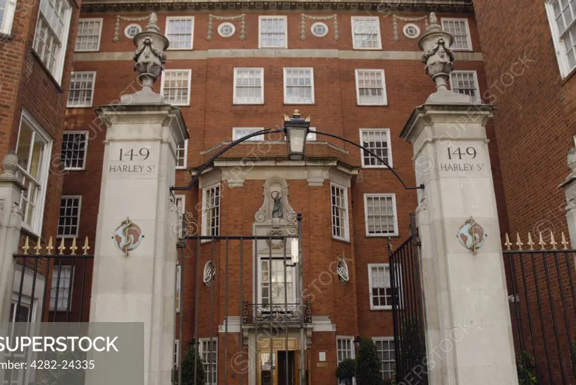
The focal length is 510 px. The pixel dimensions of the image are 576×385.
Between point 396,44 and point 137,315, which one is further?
point 396,44

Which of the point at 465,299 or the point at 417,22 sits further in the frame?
the point at 417,22

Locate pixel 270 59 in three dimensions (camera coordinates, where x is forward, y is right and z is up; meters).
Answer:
(24.55, -0.85, 6.45)

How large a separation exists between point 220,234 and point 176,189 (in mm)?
13469

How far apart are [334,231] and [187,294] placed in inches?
262

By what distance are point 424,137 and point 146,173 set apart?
3841mm

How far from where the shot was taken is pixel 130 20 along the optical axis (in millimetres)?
25073

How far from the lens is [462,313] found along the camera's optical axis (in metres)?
6.23

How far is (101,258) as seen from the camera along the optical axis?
6.34 metres

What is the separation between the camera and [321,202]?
20940 millimetres

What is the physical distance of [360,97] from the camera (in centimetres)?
2445

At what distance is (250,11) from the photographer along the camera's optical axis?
25.2 meters

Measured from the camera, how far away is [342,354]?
65.8ft

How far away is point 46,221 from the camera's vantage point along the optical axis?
42.2 ft

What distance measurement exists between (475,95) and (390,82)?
13.3 ft

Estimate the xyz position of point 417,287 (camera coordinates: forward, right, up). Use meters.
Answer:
(6.97, 1.79, -1.32)

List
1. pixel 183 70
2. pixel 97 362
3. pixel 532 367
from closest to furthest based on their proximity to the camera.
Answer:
pixel 97 362 → pixel 532 367 → pixel 183 70

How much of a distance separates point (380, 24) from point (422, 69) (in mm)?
3090

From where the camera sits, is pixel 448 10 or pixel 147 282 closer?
pixel 147 282

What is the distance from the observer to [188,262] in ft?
67.3

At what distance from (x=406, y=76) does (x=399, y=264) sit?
1814cm

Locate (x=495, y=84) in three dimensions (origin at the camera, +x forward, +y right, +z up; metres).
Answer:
(18.02, 7.41, 3.84)

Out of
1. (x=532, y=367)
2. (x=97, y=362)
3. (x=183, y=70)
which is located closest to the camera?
(x=97, y=362)
